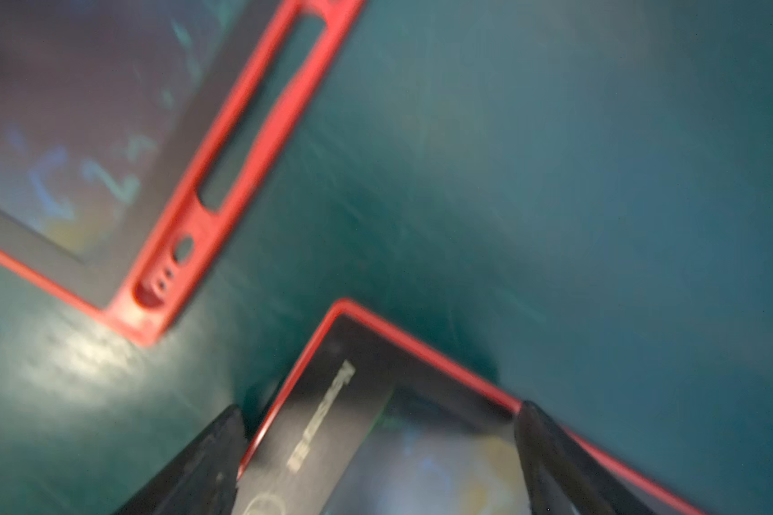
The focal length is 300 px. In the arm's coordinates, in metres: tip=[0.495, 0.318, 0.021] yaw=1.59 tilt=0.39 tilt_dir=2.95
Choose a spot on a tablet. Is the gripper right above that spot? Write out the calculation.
Tablet: pixel (315, 422)
Where the gripper would land: (375, 426)
Gap right in the picture ≈ -0.019 m
Gap up in the picture ≈ 0.003 m
Picture right, in the arm's axes = (cos(yaw), sin(yaw)) = (cos(1.59), sin(1.59)) = (-0.019, 1.000)
Picture up, in the arm's axes = (-sin(yaw), cos(yaw)) = (-1.000, -0.019)
Move = gap right × picture right + gap up × picture up = -0.019 × (-0.019, 1.000) + 0.003 × (-1.000, -0.019) = (-0.003, -0.019) m
Target = tip + move = (0.495, 0.318) + (-0.003, -0.019) = (0.492, 0.299) m
Distance to move = √((-0.003)² + (-0.019)²) = 0.019 m
Lined up (within 0.02 m)? 0.019 < 0.02, so yes
